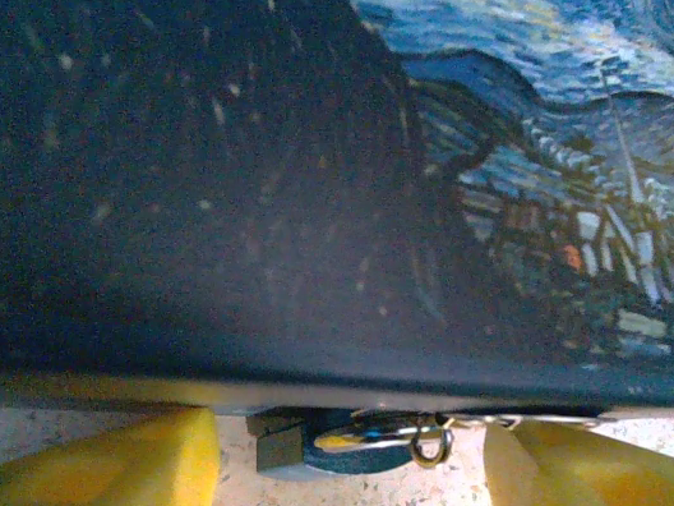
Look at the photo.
From pixel [161, 450], how far is the small grey padlock at [335, 449] (inches)? A rough figure will do.
1 in

How much distance separates the camera from the small grey padlock at [335, 449] (inches)? A rough figure will do.
3 in

what is distance of pixel [636, 331] to the camera
Measure in inches. A rough figure will do.
2 in

Tell me the distance from the viewpoint to pixel [637, 143]. Measure in inches. A rough figure will do.
3 in

